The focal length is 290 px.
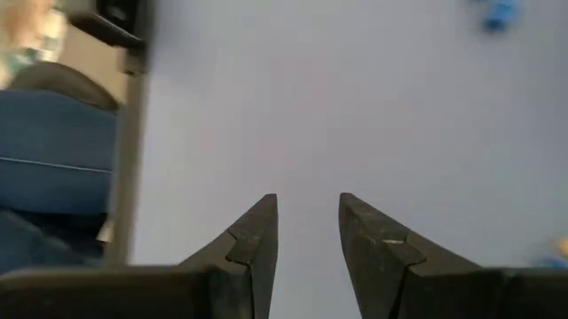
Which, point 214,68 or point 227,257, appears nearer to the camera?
point 227,257

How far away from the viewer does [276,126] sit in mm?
201

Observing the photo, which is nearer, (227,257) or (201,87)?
(227,257)

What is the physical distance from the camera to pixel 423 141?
0.563 feet

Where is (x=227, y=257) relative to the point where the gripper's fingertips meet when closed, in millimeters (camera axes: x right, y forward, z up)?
(-22, -49, -2)

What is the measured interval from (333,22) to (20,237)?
597 mm

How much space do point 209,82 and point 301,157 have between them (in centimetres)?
9.3

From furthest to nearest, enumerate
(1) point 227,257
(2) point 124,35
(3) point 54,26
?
(3) point 54,26 > (2) point 124,35 > (1) point 227,257

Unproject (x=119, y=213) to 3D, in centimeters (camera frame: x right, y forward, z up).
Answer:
(-13.0, 22.9, -4.5)

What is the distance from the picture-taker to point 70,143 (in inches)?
18.80

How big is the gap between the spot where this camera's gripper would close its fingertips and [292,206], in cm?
8.3

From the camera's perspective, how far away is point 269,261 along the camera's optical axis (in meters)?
0.078

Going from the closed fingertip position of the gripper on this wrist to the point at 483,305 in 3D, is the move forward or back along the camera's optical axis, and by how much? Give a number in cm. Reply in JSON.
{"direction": "back", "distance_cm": 6.8}

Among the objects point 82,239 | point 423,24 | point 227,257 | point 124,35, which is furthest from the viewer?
point 82,239

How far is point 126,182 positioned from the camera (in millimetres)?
230

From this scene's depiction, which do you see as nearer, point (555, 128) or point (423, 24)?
point (555, 128)

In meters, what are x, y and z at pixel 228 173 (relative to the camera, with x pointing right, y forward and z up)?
(-0.039, 0.208, -0.011)

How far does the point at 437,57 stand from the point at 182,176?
19.1 cm

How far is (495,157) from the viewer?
0.160 m

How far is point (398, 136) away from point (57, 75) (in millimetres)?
672

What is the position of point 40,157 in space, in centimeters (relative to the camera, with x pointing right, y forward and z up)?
(-39.6, 46.8, 0.1)

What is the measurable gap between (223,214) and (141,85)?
0.421ft

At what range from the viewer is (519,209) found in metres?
0.154

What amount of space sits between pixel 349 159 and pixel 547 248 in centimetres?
11.1

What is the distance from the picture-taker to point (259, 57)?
0.691 feet

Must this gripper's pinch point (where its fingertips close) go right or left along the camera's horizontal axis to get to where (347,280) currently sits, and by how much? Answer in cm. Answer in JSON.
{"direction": "right", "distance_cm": 2.9}

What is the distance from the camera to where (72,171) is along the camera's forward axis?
0.471 m
